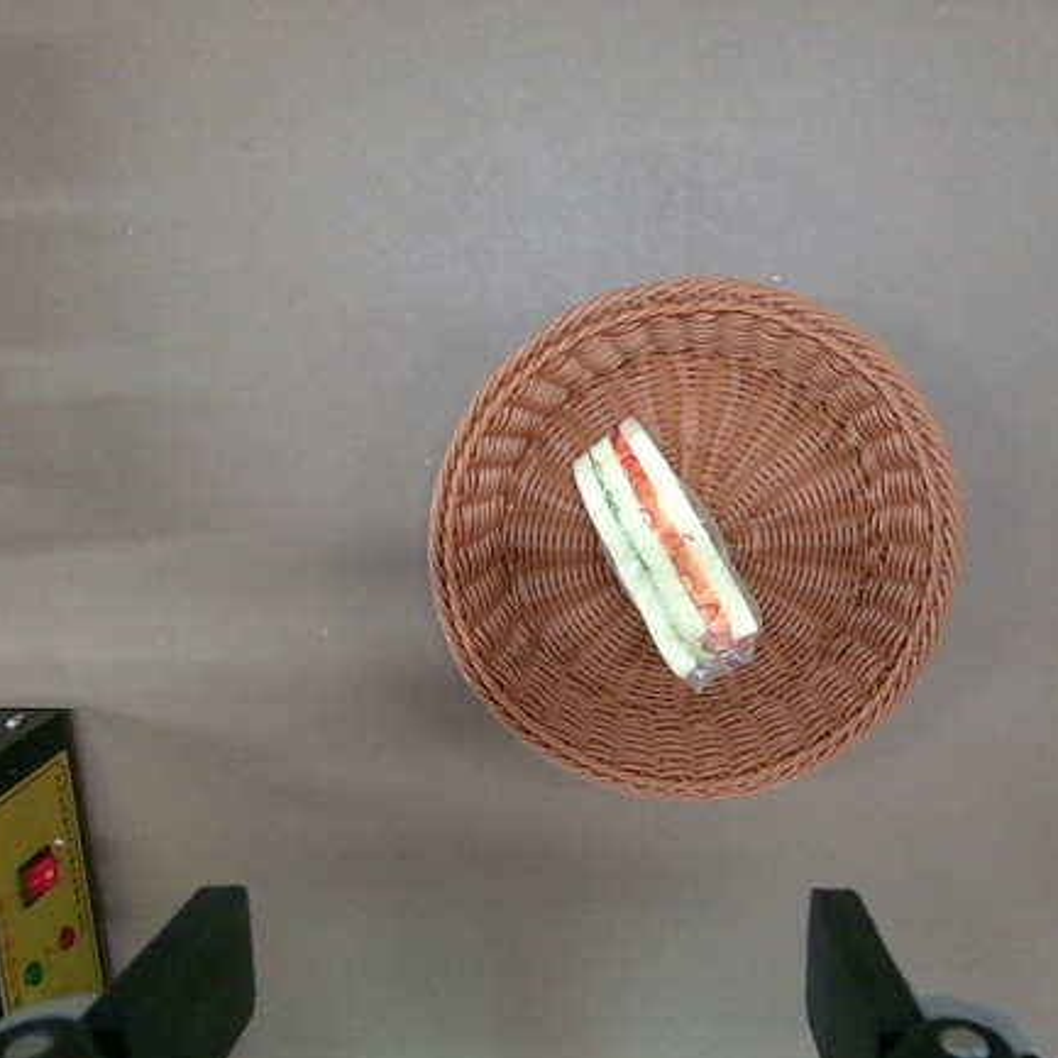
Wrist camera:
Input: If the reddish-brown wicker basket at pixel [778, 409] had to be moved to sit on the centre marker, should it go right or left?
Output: left
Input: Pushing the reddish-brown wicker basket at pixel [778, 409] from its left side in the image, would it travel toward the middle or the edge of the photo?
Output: the edge
